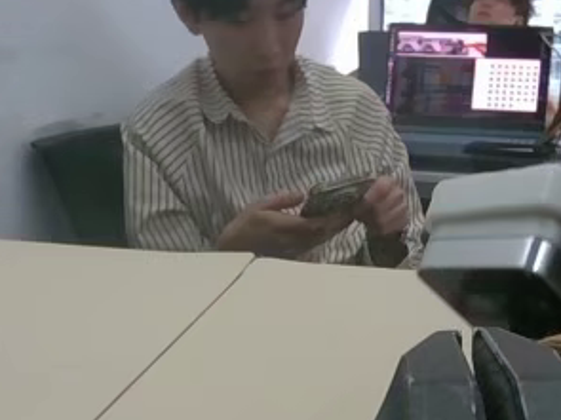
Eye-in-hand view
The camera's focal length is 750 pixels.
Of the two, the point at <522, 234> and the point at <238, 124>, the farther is the point at <238, 124>.
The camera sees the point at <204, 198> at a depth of 1054 mm.
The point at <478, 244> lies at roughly 188 mm from the camera.
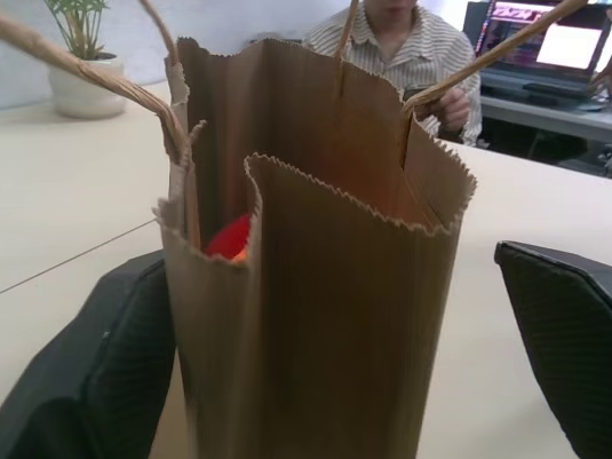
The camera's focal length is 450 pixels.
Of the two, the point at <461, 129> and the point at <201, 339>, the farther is the point at <461, 129>.
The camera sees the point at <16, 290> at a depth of 298 mm.
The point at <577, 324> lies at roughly 74 mm from the camera.
